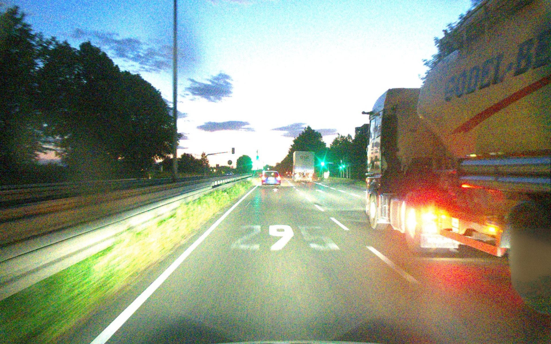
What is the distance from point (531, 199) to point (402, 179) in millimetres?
5725

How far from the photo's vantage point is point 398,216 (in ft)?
35.6

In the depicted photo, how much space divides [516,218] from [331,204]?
52.4ft

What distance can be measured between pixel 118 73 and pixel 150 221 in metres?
40.5

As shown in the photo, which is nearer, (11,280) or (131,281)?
(11,280)

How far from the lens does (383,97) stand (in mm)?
12467

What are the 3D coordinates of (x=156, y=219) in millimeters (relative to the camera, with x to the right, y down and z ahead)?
(-2553, 995, 9570)

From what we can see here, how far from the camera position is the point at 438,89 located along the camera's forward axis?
25.8ft

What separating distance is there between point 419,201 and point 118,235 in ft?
17.8

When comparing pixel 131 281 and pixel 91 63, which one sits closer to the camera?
pixel 131 281

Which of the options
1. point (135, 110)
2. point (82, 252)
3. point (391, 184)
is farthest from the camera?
point (135, 110)

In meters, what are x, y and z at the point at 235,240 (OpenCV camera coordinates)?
(-0.98, 1.51, 10.28)

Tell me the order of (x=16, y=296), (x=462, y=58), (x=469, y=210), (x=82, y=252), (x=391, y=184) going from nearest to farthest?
1. (x=16, y=296)
2. (x=82, y=252)
3. (x=462, y=58)
4. (x=469, y=210)
5. (x=391, y=184)

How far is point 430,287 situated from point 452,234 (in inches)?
70.0

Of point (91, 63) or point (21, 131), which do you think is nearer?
point (21, 131)

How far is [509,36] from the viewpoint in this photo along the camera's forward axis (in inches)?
226

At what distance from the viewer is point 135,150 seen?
56.5m

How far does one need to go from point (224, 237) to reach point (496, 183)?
6.54m

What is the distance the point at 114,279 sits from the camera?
237 inches

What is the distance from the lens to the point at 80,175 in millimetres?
44262

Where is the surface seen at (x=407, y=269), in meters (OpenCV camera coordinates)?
(2.02, 1.52, 7.34)

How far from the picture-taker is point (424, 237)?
8.53 m

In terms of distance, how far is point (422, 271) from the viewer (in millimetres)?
7142
